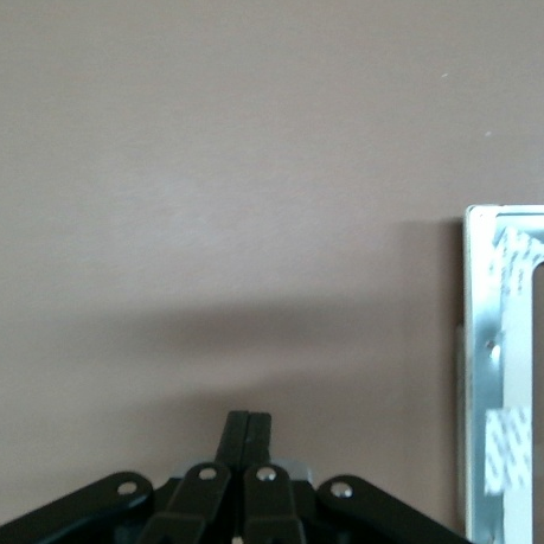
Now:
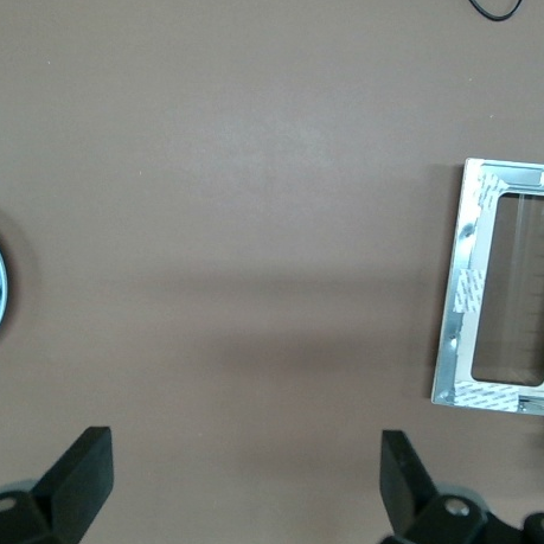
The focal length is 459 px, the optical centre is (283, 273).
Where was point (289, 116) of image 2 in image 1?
[135, 159]
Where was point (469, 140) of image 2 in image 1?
[458, 175]
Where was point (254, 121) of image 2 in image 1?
[67, 173]
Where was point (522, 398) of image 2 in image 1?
out of view
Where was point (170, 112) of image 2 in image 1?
out of view
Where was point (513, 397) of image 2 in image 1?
out of view
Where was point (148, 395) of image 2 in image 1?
out of view
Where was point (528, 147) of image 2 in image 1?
out of view
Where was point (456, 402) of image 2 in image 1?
out of view
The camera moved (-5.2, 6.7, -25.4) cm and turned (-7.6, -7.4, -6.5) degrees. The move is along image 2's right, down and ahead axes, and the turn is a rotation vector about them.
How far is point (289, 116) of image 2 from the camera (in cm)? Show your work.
Same point in image 1: (135, 159)
Lens distortion: small
Without the rotation = (135, 159) rotated by (7.6, 7.4, 6.5) degrees = (210, 83)
Parallax in x = 210 - 289 = -79 px
Pixels from centre = 210 - 283 = -73 px
Depth = (focal length * move right - pixels from centre * move ahead) / parallax = (459 * (-5.2) - (-73) * (-25.4)) / (-79) = (-2386.8 - 1854.2) / (-79) = -4241 / (-79) = 53.7 cm
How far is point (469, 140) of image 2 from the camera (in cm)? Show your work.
Same point in image 1: (458, 175)
Lens distortion: small
Without the rotation = (458, 175) rotated by (7.6, 7.4, 6.5) degrees = (553, 127)
Parallax in x = 553 - 469 = 84 px
Pixels from centre = 553 - 283 = 270 px
Depth = (focal length * move right - pixels from centre * move ahead) / parallax = (459 * (-5.2) - 270 * (-25.4)) / 84 = (-2386.8 - (-6858)) / 84 = 4471.2 / 84 = 53.2 cm
